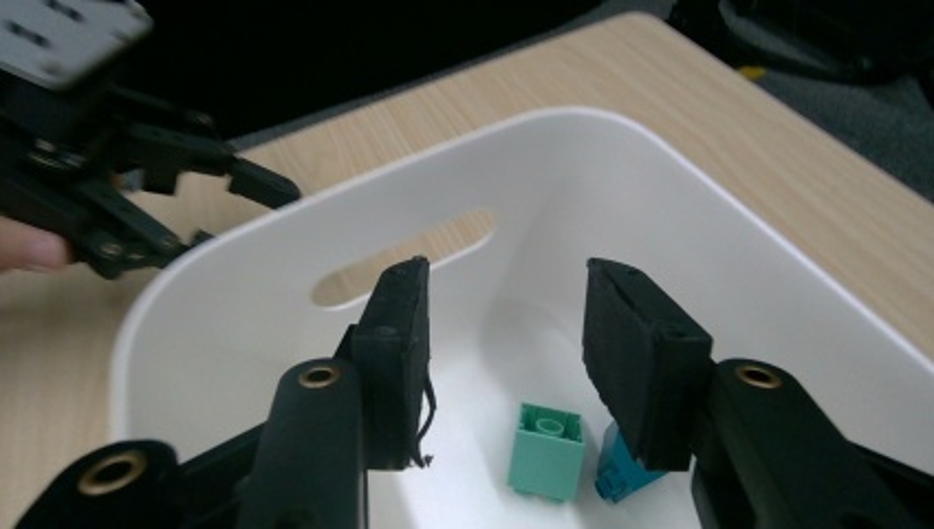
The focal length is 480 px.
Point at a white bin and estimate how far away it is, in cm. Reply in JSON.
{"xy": [706, 208], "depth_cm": 15.5}
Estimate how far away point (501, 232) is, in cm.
21.6
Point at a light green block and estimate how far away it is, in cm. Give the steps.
Position in the image: (545, 450)
Edges: (539, 494), (557, 408)
Apparent size = √((557 - 539)² + (494 - 408)²) = 88 px
Physical size ≈ 4.1 cm
Distance = focal length · physical size / apparent size = 480 · 4.1 / 88 = 22.4 cm
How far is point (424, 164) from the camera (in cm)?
16.7
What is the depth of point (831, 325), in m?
0.131
